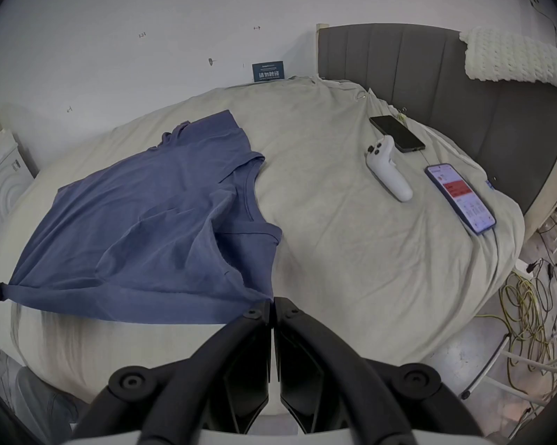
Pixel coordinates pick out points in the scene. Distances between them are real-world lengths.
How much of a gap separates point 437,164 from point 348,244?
11.14 inches

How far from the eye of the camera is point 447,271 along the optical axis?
187mm

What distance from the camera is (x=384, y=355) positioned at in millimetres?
148

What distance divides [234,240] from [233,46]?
43.38 inches

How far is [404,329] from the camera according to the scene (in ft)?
0.526

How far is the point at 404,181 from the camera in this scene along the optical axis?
262 millimetres

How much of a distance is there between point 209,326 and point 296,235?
0.145 metres

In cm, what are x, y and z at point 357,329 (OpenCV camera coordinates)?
(7.8, 10.6, 16.9)

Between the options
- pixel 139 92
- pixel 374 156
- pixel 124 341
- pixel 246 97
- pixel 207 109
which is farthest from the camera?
pixel 139 92

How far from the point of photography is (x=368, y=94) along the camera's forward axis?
20.40 inches

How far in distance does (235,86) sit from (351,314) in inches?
41.91

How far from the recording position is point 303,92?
608 mm

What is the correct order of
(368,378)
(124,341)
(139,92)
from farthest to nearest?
(139,92) > (124,341) > (368,378)

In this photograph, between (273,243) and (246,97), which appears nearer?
(273,243)

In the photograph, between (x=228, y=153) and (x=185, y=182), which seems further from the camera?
(x=228, y=153)

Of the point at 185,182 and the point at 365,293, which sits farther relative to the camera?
the point at 185,182

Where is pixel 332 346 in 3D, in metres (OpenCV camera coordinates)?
(0.020, 0.045, 0.062)

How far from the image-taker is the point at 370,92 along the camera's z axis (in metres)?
0.536

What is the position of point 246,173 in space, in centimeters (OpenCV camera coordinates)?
(-5.3, -8.0, 31.7)

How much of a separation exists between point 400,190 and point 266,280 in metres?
0.232

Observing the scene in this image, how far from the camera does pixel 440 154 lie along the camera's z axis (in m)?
0.317

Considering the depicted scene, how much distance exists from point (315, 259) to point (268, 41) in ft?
3.820

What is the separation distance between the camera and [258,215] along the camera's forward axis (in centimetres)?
26.4
